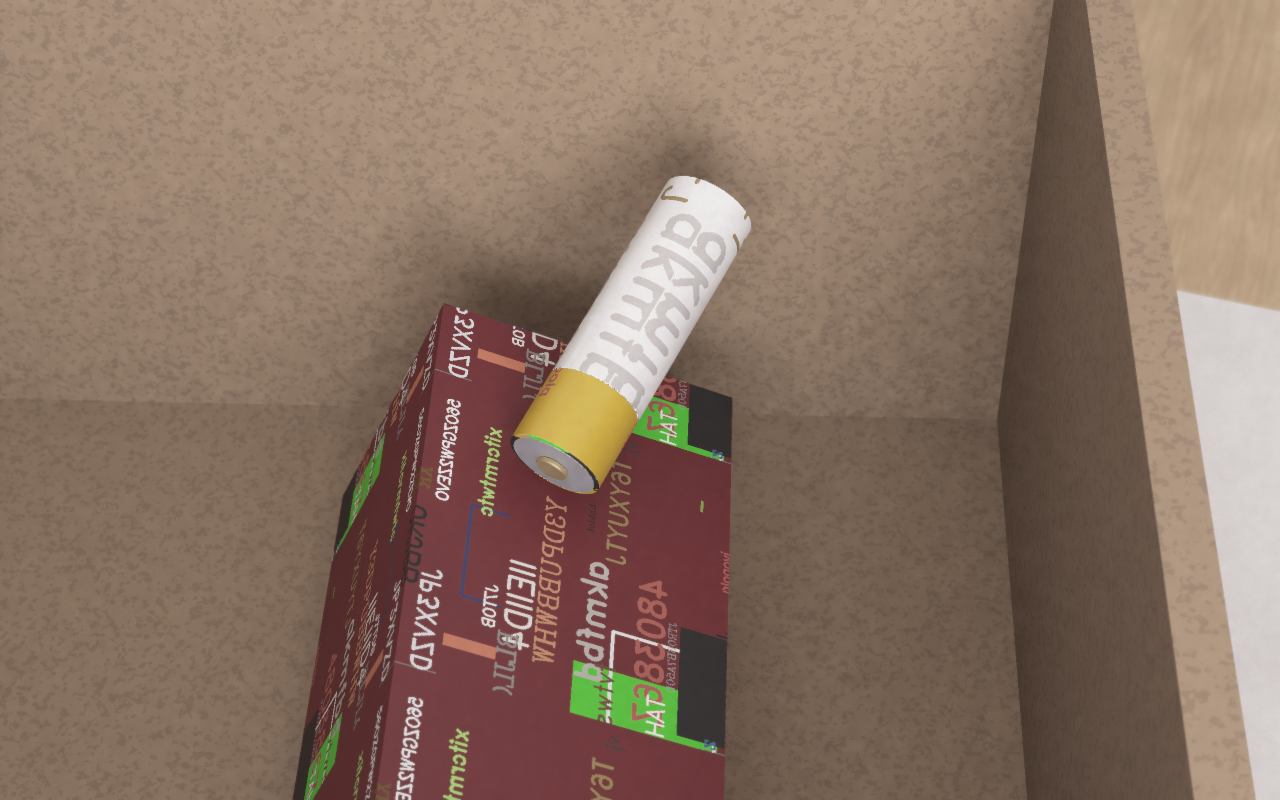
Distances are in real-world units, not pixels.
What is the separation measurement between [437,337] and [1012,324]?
0.511 ft

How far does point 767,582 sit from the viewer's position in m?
0.601

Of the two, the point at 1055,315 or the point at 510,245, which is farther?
the point at 510,245

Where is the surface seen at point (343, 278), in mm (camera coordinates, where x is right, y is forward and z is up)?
(-74, 610, 30)

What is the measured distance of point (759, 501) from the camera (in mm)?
619

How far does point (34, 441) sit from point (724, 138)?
0.663 feet

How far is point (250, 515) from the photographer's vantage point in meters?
0.618

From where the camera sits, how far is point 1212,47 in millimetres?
2149

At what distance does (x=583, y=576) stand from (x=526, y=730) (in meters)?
0.043

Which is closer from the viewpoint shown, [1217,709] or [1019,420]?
[1217,709]

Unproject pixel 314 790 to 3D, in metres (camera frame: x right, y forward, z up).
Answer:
(-0.067, 0.505, -0.081)

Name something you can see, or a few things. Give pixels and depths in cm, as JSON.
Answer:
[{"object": "battery", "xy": [631, 335], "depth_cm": 50.7}]

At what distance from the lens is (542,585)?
496 mm

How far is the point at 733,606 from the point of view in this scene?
596mm

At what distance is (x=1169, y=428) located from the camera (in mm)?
408

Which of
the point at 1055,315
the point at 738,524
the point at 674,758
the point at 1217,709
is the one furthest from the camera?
the point at 738,524

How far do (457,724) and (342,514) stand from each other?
4.80 inches

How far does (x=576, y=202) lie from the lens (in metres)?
0.588
